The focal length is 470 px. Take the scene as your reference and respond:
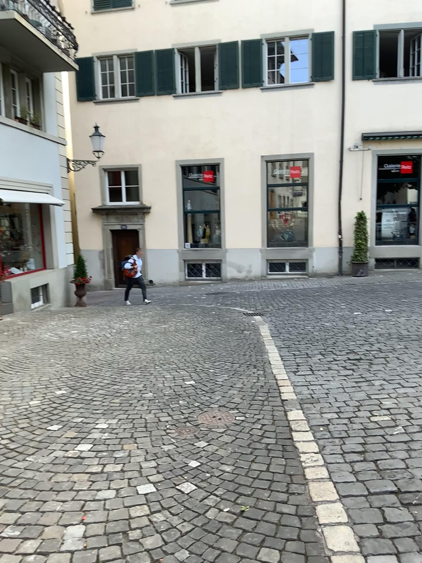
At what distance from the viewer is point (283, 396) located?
420cm

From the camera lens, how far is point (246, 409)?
3914 mm

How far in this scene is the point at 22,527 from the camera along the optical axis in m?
2.31

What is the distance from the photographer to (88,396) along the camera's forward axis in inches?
170

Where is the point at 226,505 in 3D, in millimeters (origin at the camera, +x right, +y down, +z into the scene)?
(77, 1199, 2482)

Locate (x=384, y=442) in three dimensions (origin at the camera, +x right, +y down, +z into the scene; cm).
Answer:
(117, 110, 316)

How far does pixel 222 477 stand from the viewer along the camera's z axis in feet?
9.14

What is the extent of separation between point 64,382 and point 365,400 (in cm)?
291

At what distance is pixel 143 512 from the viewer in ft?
7.93

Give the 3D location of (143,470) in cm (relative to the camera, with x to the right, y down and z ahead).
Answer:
(-42, 117, 287)

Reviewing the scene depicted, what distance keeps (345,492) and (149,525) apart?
3.51 ft

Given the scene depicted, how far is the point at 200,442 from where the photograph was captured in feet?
10.8

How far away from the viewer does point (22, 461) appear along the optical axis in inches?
120

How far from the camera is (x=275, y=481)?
2.73 m
